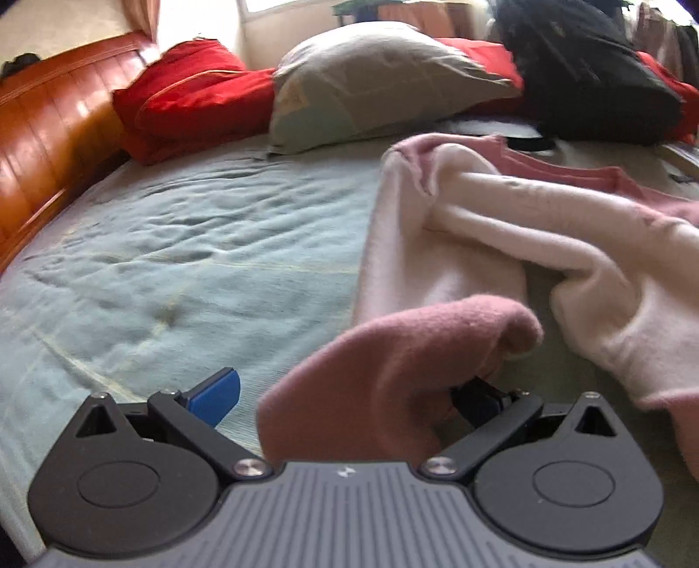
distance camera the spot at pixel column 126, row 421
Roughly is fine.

7 centimeters.

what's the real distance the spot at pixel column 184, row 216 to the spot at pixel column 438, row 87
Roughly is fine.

45 centimeters.

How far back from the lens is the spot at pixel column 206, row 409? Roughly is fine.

11 centimeters.

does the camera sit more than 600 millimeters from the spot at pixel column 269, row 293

Nope.

